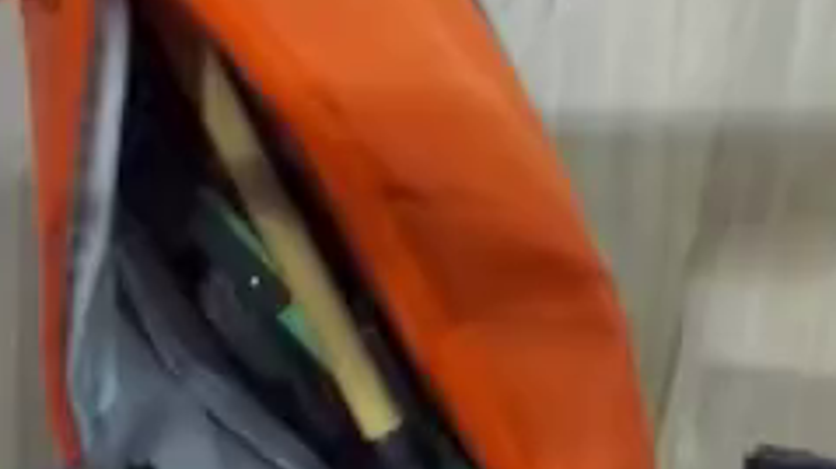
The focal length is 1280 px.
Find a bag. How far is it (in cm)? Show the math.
Location: (431, 243)
Opposite edges: (40, 282), (553, 158)
Span in the image = √((553 - 40)² + (282 - 158)²) = 528 px
Real span ≈ 9.9 cm
Distance = focal length × real span / span in the image = 1280 × 9.9 / 528 = 24.0 cm
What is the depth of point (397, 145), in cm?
23.0
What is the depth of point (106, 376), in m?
0.236
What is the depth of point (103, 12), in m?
0.214
